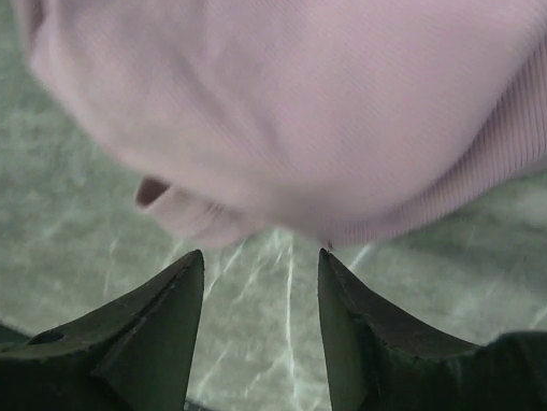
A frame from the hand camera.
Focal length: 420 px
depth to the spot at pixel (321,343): 0.222 m
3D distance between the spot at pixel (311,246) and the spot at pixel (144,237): 0.099 m
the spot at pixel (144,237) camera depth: 0.243 m
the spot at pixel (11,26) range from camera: 0.229 m
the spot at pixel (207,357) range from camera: 0.255 m
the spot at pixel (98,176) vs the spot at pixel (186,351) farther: The spot at pixel (98,176)
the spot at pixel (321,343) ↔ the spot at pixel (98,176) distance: 0.155 m
